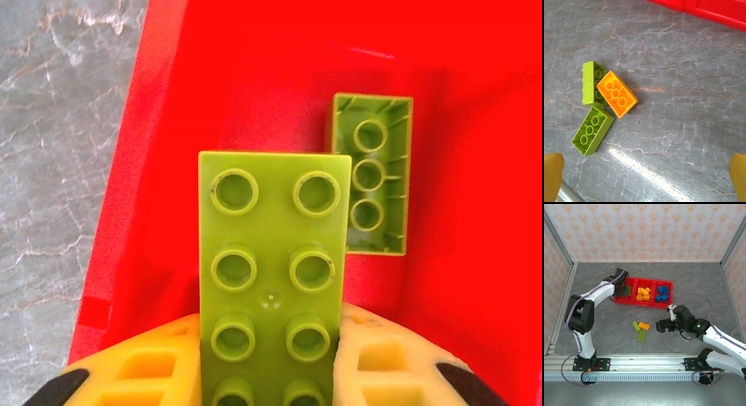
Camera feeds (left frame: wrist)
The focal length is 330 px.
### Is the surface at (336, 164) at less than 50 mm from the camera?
no

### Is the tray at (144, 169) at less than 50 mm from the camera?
no

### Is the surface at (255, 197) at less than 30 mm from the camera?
no

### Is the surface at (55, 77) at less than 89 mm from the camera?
no

